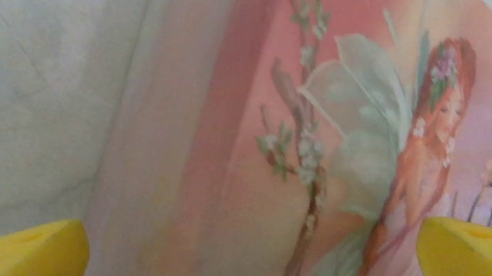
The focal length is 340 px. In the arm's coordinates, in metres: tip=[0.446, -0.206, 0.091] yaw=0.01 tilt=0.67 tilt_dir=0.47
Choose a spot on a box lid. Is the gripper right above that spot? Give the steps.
Box lid: at (323, 159)
Spot straight below the gripper: (251, 236)
Error right in the picture ≈ 0.007 m
Error up in the picture ≈ 0.026 m
Picture right, in the arm's axes = (cos(yaw), sin(yaw)) = (cos(0.01), sin(0.01)) = (1.000, 0.010)
Picture up, in the arm's axes = (-sin(yaw), cos(yaw)) = (-0.010, 1.000)
Move = error right × picture right + error up × picture up = 0.007 × (1.000, 0.010) + 0.026 × (-0.010, 1.000) = (0.007, 0.026) m
Target = tip + move = (0.446, -0.206) + (0.007, 0.026) = (0.453, -0.180) m
Length of the move = √(0.007² + 0.026²) = 0.027 m
Lined up (within 0.02 m)? 0.027 ≥ 0.02, so no
